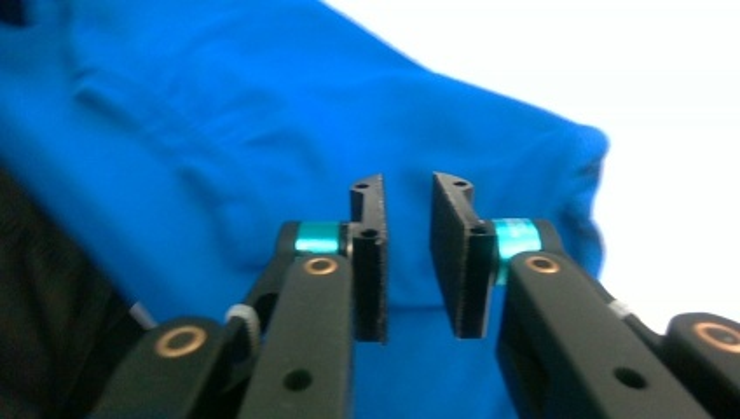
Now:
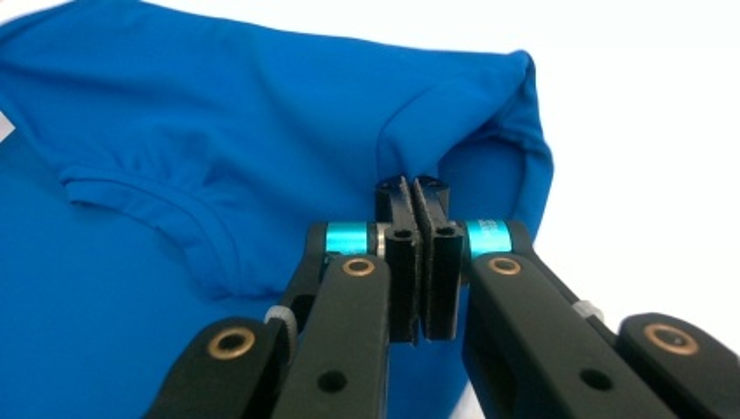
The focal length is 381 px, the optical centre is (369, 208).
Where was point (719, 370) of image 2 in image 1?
on the gripper
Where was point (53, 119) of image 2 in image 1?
out of view
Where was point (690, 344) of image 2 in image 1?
on the gripper
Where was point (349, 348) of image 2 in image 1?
on the gripper
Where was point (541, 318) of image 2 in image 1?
on the gripper
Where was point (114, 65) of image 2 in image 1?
out of view
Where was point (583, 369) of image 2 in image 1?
on the gripper
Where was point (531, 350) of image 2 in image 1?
on the gripper
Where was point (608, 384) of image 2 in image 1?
on the gripper
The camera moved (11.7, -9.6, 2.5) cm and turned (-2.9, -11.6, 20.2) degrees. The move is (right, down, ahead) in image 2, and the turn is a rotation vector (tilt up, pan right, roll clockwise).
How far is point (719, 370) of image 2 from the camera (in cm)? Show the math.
Match in image 1: it moves with the camera, so can't triangulate
Depth by eye ≈ 5.0 cm
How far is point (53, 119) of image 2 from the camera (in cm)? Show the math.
Match in image 1: out of view, so can't triangulate
Depth by eye ≈ 21.3 cm
